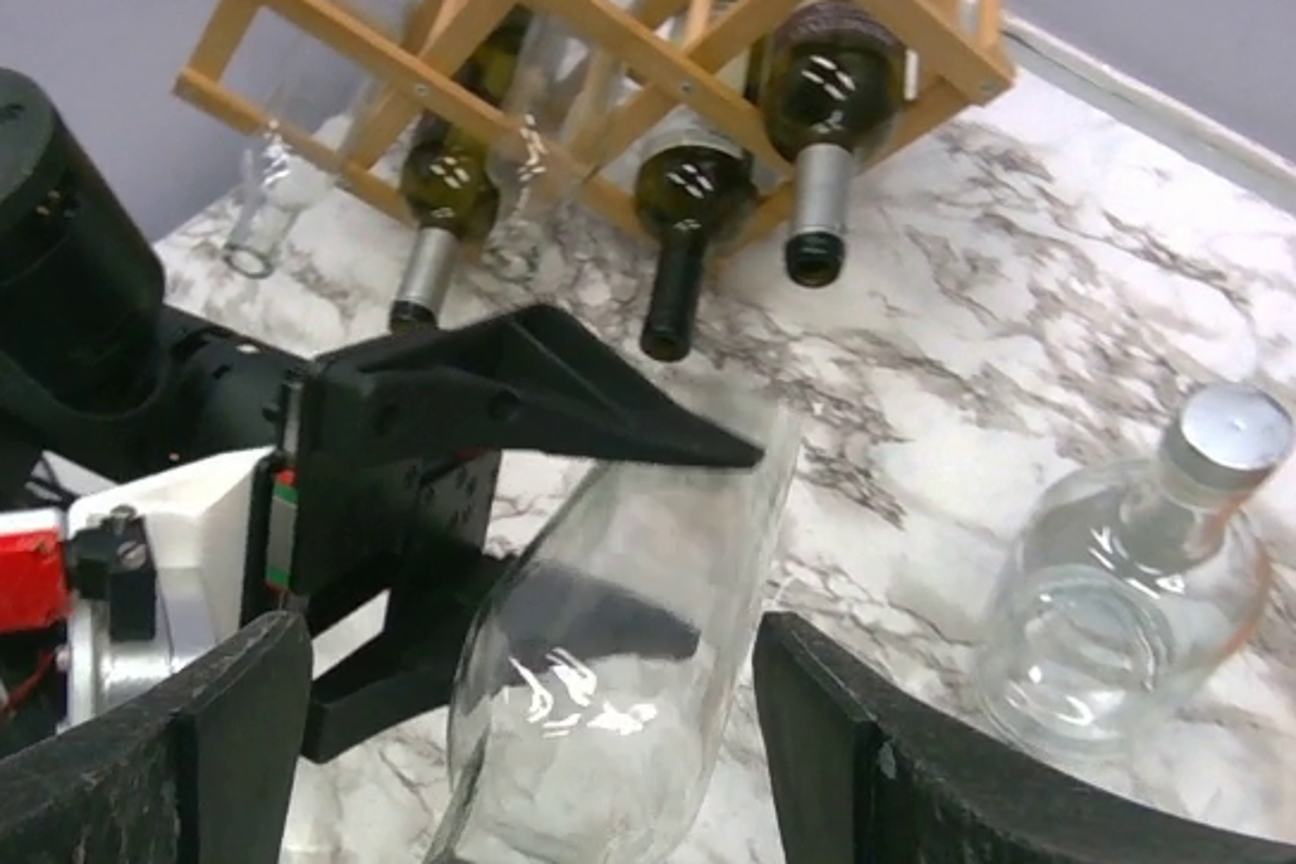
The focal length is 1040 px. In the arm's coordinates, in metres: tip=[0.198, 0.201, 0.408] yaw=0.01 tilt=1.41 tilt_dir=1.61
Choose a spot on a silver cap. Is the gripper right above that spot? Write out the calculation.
Silver cap: pixel (1232, 435)
Where the gripper would land: (603, 763)
Error right in the image ≈ 0.185 m
Error up in the image ≈ 0.118 m
Image right, in the arm's axes = (cos(yaw), sin(yaw)) = (cos(0.01), sin(0.01)) = (1.000, 0.010)
Image up, in the arm's axes = (-sin(yaw), cos(yaw)) = (-0.010, 1.000)
Move = error right × image right + error up × image up = 0.185 × (1.000, 0.010) + 0.118 × (-0.010, 1.000) = (0.184, 0.120) m
Goal = tip + move = (0.198, 0.201) + (0.184, 0.120) = (0.382, 0.321) m
Distance to move = √(0.184² + 0.120²) = 0.220 m
Lined up (within 0.02 m)? 0.220 ≥ 0.02, so no
